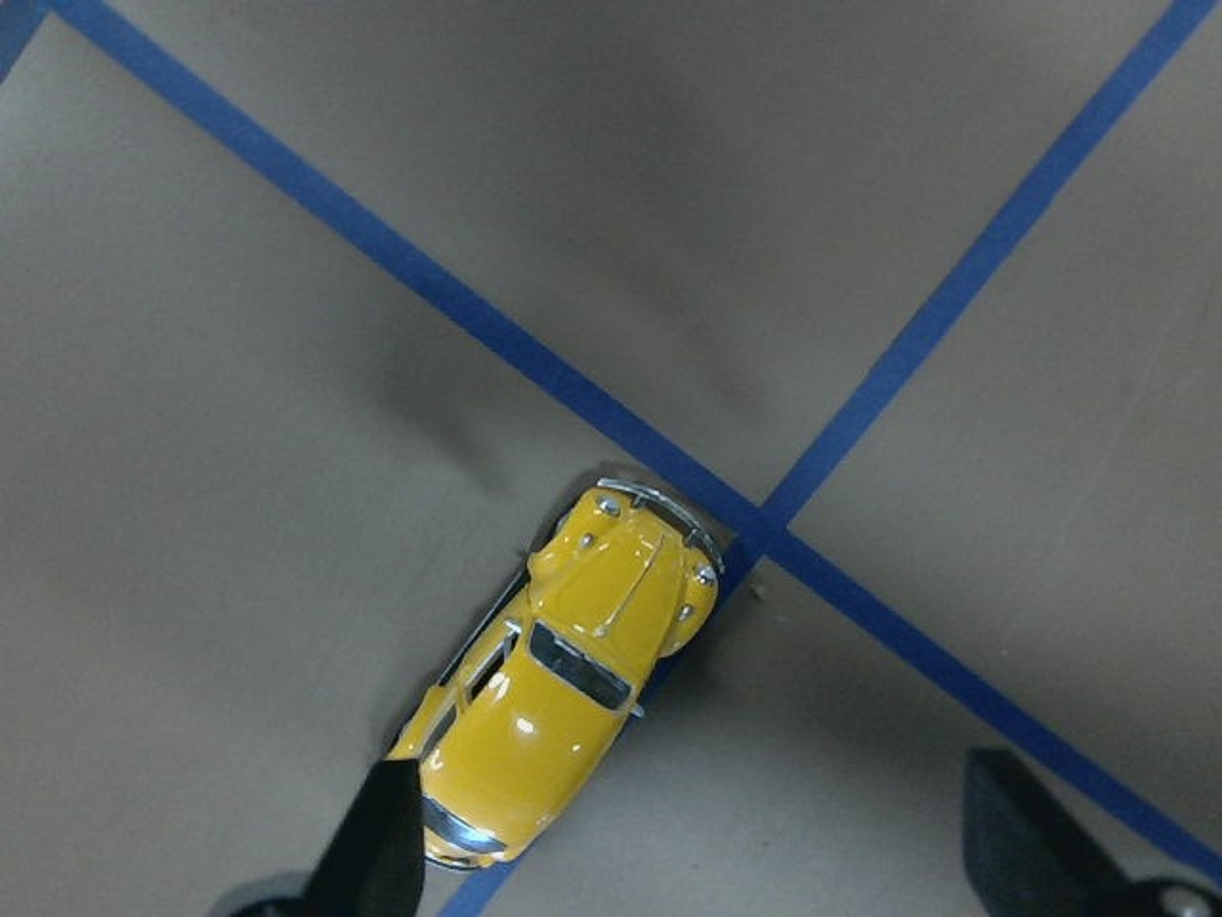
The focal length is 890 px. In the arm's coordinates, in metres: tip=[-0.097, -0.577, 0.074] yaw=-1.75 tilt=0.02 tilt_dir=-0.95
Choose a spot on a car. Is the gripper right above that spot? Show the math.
Car: at (510, 730)
Going straight down, the gripper lands at: (659, 640)
Gap right in the image ≈ -0.036 m
Gap up in the image ≈ -0.008 m
Image right, in the arm's axes = (cos(yaw), sin(yaw)) = (cos(-1.75), sin(-1.75)) = (-0.178, -0.984)
Image up, in the arm's axes = (-sin(yaw), cos(yaw)) = (0.984, -0.178)
Move = gap right · image right + gap up · image up = -0.036 · (-0.178, -0.984) + (-0.008) · (0.984, -0.178) = (-0.001, 0.037) m
New position = tip + move = (-0.097, -0.577) + (-0.001, 0.037) = (-0.098, -0.540) m
Distance to move = √((-0.001)² + 0.037²) = 0.037 m
Lined up (within 0.02 m)? 0.037 ≥ 0.02, so no
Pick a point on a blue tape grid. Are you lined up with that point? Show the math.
Blue tape grid: at (760, 526)
Going straight down, the gripper lands at: (659, 640)
Gap right in the image ≈ 0.028 m
Gap up in the image ≈ 0.031 m
Image right, in the arm's axes = (cos(yaw), sin(yaw)) = (cos(-1.75), sin(-1.75)) = (-0.178, -0.984)
Image up, in the arm's axes = (-sin(yaw), cos(yaw)) = (0.984, -0.178)
Move = gap right · image right + gap up · image up = 0.028 · (-0.178, -0.984) + 0.031 · (0.984, -0.178) = (0.026, -0.033) m
New position = tip + move = (-0.097, -0.577) + (0.026, -0.033) = (-0.071, -0.610) m
Distance to move = √(0.026² + (-0.033)²) = 0.042 m
Lined up (within 0.02 m)? 0.042 ≥ 0.02, so no
